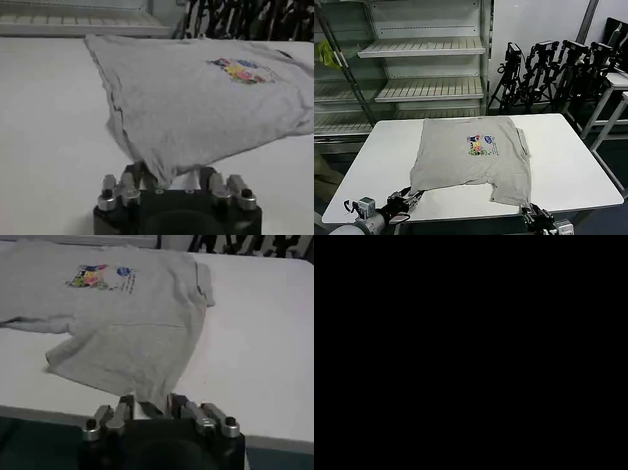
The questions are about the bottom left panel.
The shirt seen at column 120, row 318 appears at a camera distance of 0.34 m.
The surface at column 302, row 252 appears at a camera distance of 1.23 m.
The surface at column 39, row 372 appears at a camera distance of 0.25 m.
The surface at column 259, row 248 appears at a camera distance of 1.13 m.
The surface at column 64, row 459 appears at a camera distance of 0.79 m.
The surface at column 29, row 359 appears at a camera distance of 0.26 m.
